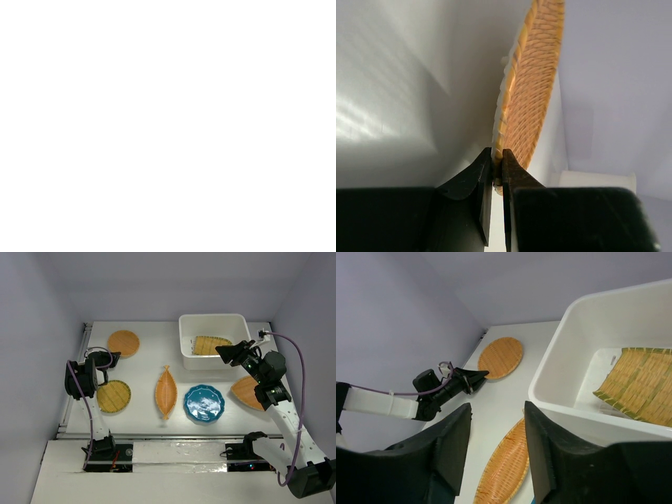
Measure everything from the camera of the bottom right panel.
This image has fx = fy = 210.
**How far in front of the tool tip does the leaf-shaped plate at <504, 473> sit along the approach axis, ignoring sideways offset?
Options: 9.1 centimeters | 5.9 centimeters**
5.9 centimeters

